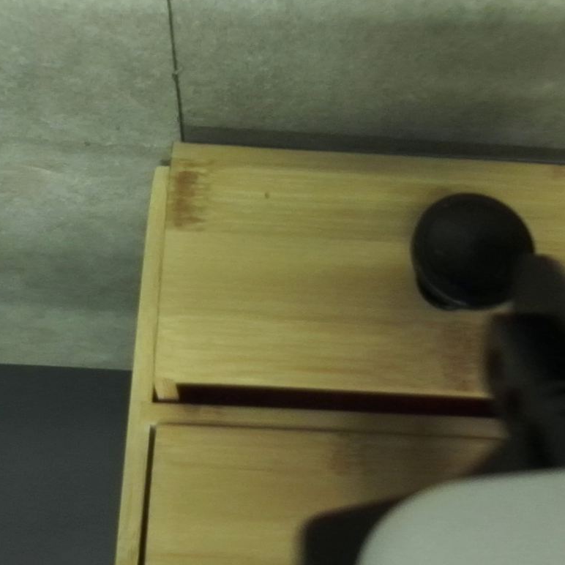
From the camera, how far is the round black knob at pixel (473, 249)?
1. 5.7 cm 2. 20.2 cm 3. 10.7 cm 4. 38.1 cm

2

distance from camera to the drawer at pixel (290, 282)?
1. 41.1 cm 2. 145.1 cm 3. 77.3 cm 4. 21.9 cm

4

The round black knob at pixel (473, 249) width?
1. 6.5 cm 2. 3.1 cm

2

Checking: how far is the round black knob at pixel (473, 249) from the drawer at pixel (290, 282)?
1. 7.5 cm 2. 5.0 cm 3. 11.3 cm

2

